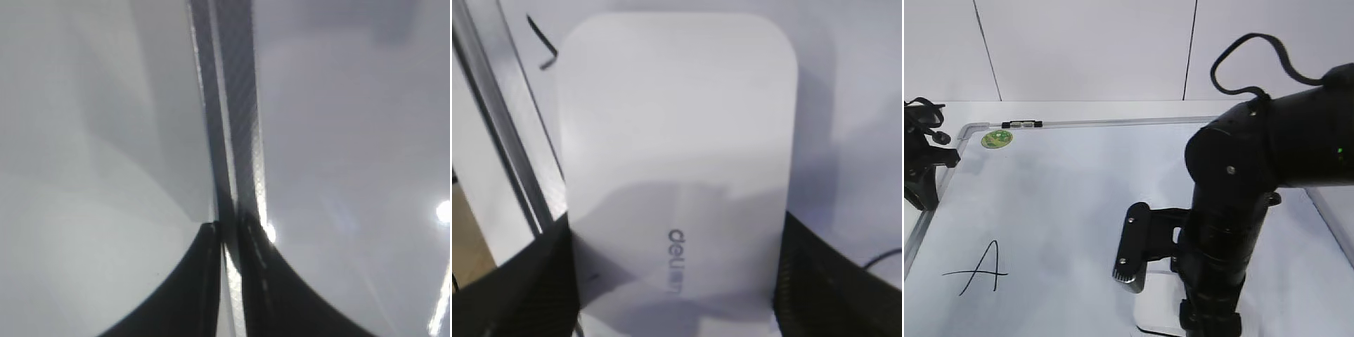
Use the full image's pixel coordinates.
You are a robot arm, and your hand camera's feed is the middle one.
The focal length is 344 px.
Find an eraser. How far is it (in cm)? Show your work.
Pixel: (677, 140)
Edge pixels: (565, 174), (789, 174)
Span in pixels = 789 - 565 = 224 px
Actual span ≈ 6.0 cm
Depth = focal length × actual span / span in pixels = 344 × 6.0 / 224 = 9.2 cm
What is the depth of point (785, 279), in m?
0.096
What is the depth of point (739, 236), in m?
0.097
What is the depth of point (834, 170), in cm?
12.9
